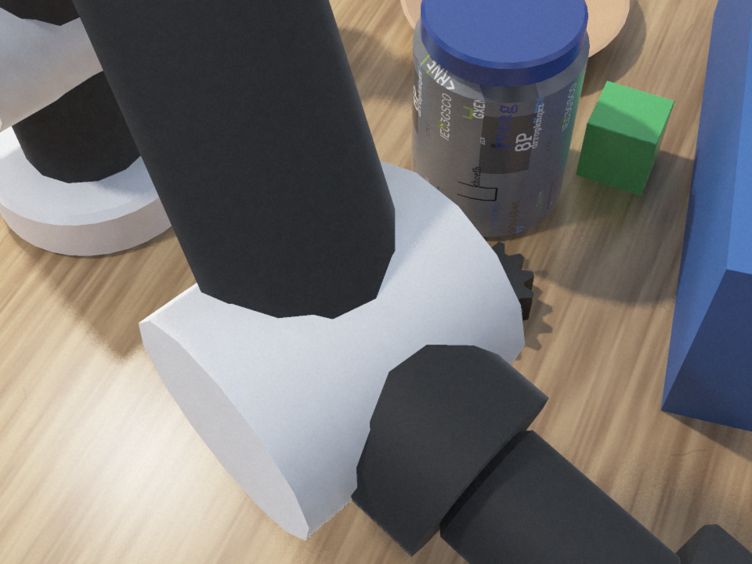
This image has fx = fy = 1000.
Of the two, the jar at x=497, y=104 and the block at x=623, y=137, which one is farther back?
the block
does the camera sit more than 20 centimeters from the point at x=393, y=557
yep
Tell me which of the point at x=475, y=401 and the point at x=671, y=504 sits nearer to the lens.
the point at x=475, y=401
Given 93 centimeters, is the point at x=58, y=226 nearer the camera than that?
yep
